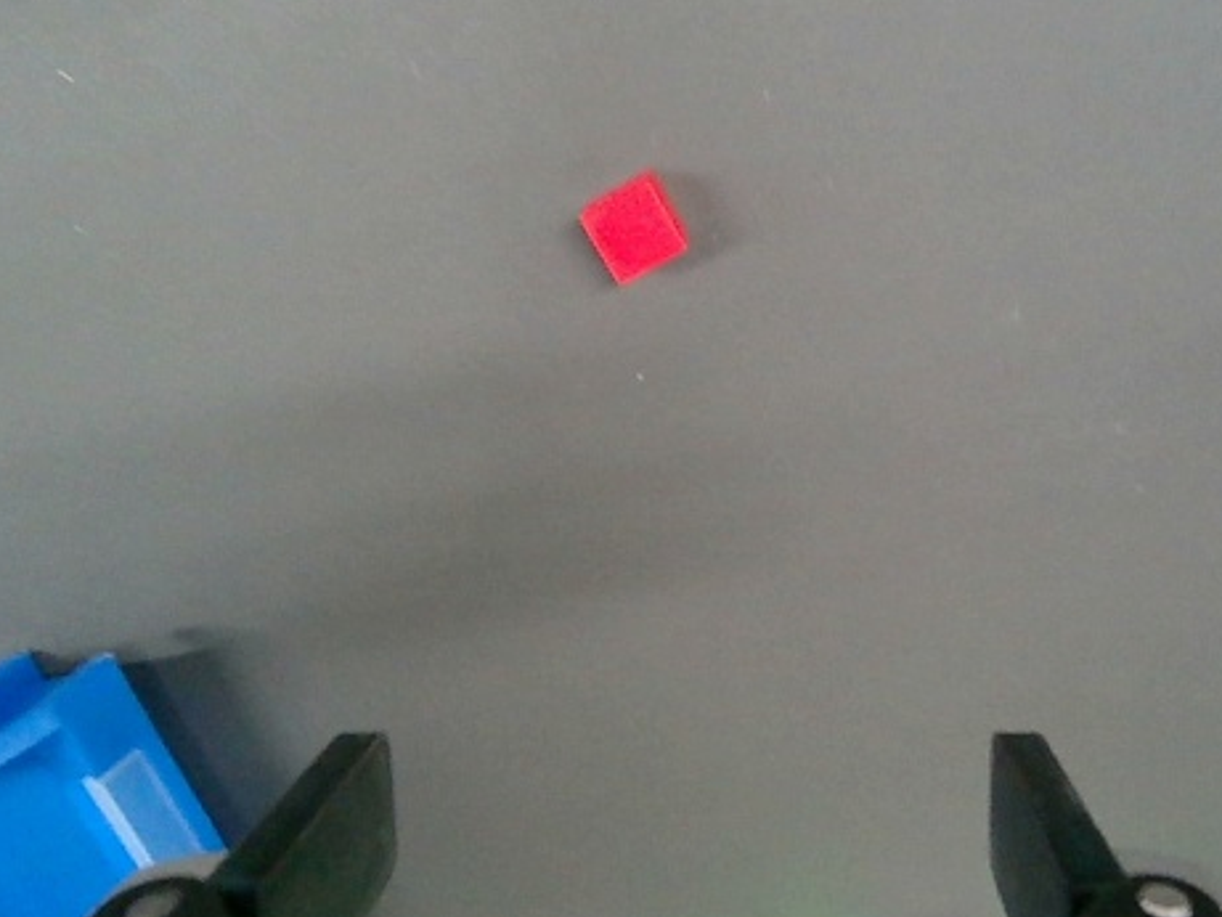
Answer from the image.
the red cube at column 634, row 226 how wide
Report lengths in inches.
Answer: I'd estimate 1.5 in.
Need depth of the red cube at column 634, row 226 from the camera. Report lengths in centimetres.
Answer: The camera is 47.1 cm from the red cube at column 634, row 226.
